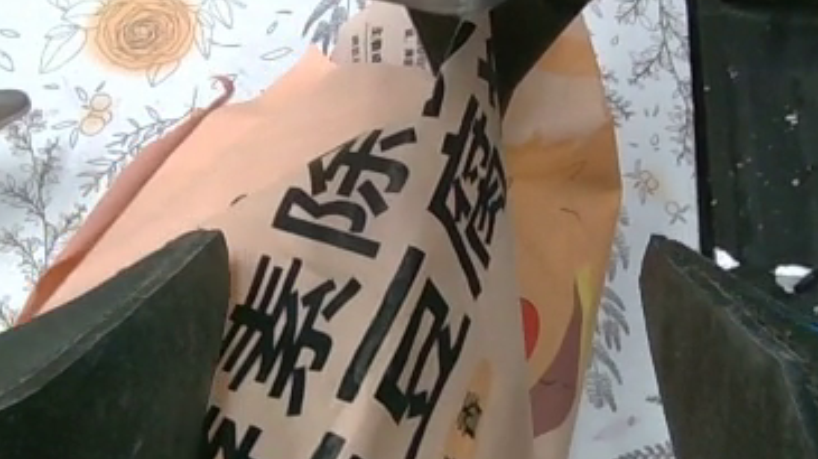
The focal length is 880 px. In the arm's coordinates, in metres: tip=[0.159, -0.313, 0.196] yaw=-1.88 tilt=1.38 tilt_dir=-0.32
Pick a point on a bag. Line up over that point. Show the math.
Bag: at (420, 267)
Where the gripper would land: (436, 257)
Gap right in the picture ≈ -0.003 m
Gap up in the picture ≈ -0.004 m
Picture right, in the arm's axes = (cos(yaw), sin(yaw)) = (cos(-1.88), sin(-1.88)) = (-0.304, -0.953)
Picture up, in the arm's axes = (-sin(yaw), cos(yaw)) = (0.953, -0.304)
Move = gap right × picture right + gap up × picture up = -0.003 × (-0.304, -0.953) + (-0.004) × (0.953, -0.304) = (-0.003, 0.004) m
Goal = tip + move = (0.159, -0.313) + (-0.003, 0.004) = (0.156, -0.309) m
Distance to move = √((-0.003)² + 0.004²) = 0.005 m
Lined up before the move (within 0.02 m)? 0.005 < 0.02, so yes
